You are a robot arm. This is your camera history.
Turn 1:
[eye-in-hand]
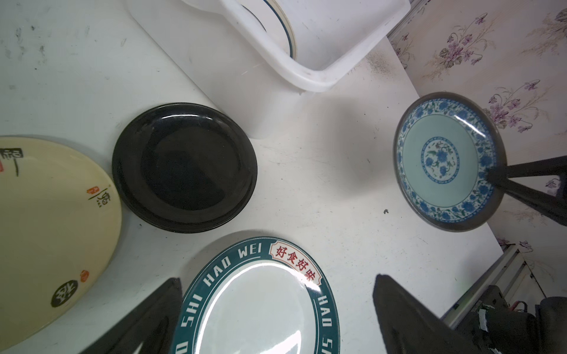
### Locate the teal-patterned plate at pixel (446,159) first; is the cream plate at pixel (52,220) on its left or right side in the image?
Left.

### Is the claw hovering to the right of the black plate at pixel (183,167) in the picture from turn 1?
Yes.

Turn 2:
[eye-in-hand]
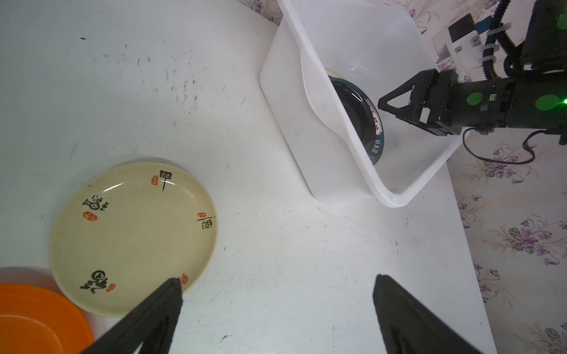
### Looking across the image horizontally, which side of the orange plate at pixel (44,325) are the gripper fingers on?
Right.

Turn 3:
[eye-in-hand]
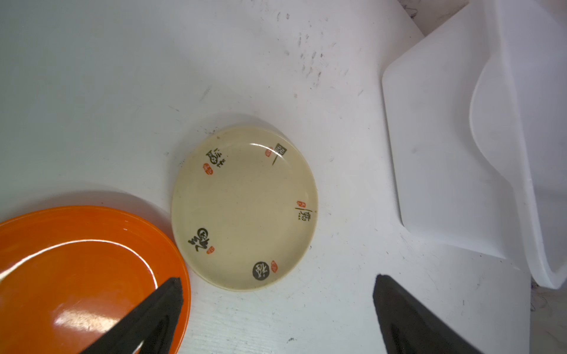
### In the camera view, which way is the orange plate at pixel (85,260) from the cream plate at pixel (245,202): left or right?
Left.

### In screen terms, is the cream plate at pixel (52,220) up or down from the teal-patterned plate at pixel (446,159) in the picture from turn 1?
Down.

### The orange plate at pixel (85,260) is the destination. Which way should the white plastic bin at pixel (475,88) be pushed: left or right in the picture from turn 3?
Left.

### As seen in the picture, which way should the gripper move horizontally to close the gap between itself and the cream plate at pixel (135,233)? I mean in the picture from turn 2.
Left.

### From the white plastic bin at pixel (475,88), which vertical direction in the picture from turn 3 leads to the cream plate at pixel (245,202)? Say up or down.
Down.

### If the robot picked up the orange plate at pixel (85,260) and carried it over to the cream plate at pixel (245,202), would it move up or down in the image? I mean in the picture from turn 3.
Up.

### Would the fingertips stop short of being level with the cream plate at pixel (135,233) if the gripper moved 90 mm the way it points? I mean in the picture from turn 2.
Yes.

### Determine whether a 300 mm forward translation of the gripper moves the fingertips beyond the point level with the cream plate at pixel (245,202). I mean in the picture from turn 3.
Yes.

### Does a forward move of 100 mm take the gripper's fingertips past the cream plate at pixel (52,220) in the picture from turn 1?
Yes.

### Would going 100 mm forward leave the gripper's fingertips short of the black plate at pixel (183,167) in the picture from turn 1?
Yes.

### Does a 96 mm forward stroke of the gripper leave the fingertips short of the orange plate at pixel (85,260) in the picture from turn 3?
No.

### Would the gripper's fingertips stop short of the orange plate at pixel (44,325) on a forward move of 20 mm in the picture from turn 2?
Yes.

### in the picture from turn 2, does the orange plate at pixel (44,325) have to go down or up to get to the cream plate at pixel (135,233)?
Up.

